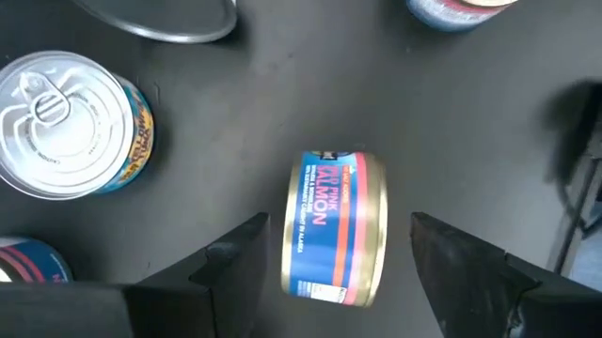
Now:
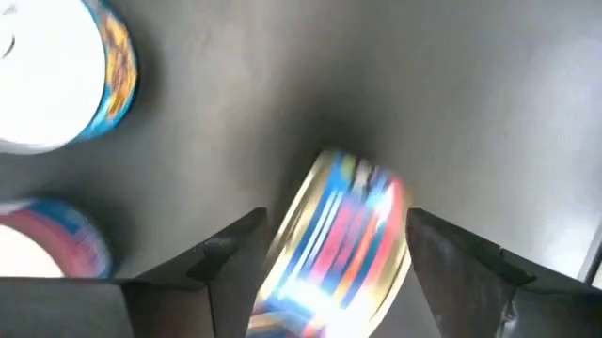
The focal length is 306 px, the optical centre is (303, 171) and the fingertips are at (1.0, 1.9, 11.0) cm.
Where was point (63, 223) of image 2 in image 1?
[41, 264]
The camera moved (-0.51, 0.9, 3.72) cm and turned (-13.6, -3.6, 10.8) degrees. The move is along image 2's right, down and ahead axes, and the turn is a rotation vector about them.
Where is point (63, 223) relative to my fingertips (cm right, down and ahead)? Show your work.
Same point in image 1: (41, 264)
Lens distortion: small
With the camera's turn undone = (41, 264) rotated by (13.6, 3.6, -10.8) degrees = (99, 227)
Shift in x = 99 − 63 = 36 px
Pixels from centre = 99 − 303 = -204 px
Depth = (focal length × move right − pixels from centre × move ahead) / shift = (306 × (-0.51) − (-204) × 3.72) / 36 = (-156.06 − (-758.88)) / 36 = 602.82 / 36 = 16.7 cm
Right of the camera ≈ -13.3 cm
Down from the camera ≈ 2.9 cm
Offset = (right, down, depth) − fingertips = (-13.3, 2.9, 16.7) − (1.0, 1.9, 11.0) = (-14.3, 1.0, 5.7) cm
Between the fingers? no
